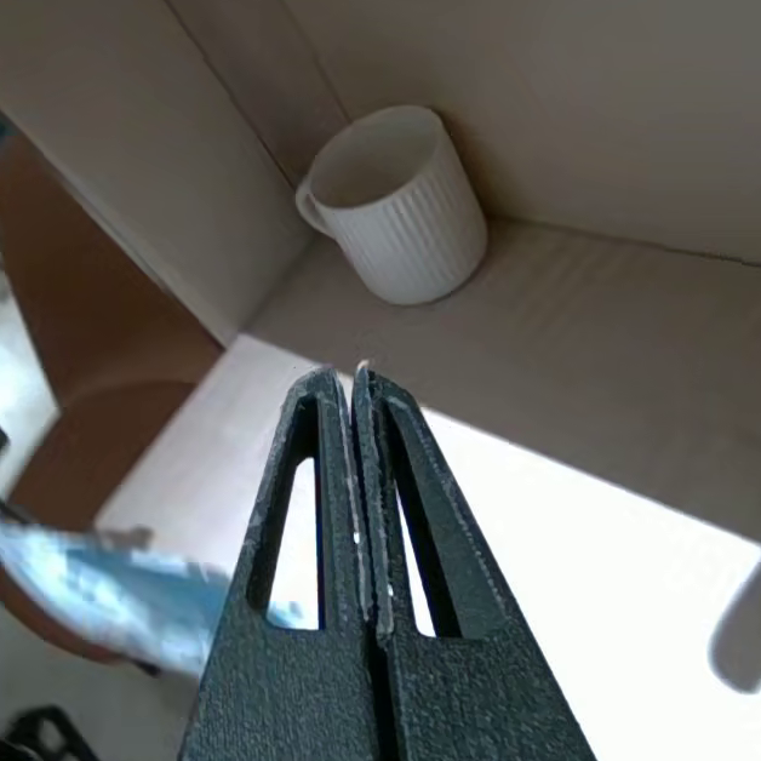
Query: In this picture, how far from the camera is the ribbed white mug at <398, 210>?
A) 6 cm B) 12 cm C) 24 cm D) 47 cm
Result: D
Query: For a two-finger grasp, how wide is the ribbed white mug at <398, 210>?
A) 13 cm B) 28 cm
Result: A
